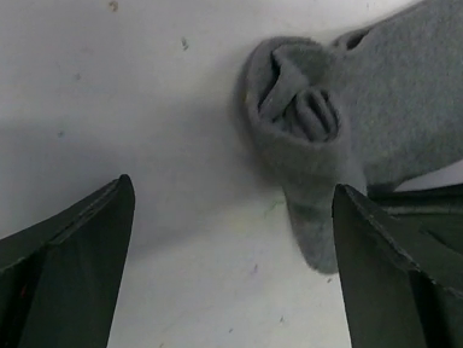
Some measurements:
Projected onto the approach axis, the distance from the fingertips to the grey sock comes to 63 mm.
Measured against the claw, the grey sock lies right.
